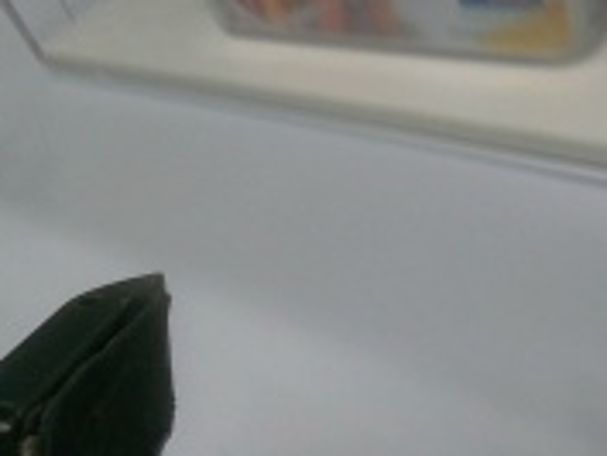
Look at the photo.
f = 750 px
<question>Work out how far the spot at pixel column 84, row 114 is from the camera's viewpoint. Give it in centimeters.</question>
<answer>38cm</answer>
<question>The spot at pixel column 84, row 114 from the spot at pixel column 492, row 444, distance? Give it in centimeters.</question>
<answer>28cm</answer>
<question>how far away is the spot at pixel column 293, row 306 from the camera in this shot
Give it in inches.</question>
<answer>9in</answer>
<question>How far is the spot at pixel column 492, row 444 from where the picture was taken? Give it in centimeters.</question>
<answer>18cm</answer>
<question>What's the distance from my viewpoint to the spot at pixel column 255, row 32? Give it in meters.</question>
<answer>0.35m</answer>
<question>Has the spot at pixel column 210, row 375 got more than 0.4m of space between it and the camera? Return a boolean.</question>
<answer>False</answer>
